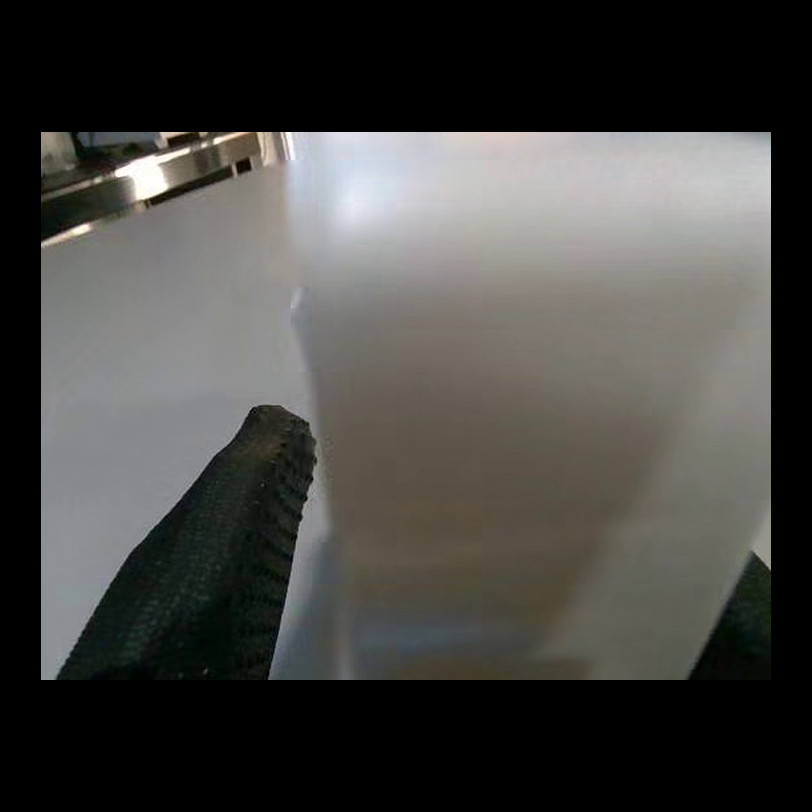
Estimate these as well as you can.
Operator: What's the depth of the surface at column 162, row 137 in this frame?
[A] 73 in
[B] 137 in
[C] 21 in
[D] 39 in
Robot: [D] 39 in
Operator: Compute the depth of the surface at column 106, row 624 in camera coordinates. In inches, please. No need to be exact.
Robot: 2 in
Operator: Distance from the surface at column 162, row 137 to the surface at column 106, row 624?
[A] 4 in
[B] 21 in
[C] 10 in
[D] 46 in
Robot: [D] 46 in
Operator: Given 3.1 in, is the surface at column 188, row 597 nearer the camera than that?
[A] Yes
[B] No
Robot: [A] Yes
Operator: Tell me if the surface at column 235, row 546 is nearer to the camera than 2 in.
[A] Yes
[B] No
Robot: [B] No
